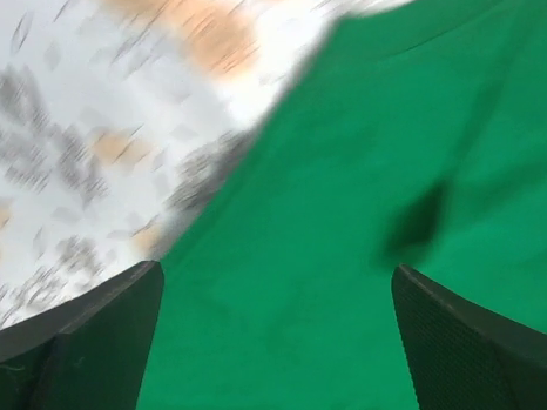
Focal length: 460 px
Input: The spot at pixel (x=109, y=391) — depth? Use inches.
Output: 4.3
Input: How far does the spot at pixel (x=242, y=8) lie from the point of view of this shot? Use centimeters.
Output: 20.0
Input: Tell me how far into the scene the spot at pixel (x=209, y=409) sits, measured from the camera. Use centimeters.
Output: 25.6
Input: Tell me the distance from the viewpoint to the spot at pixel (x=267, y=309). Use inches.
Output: 9.8
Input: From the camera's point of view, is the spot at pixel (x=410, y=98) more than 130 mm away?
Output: yes
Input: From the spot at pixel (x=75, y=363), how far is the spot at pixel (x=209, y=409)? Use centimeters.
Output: 18.4
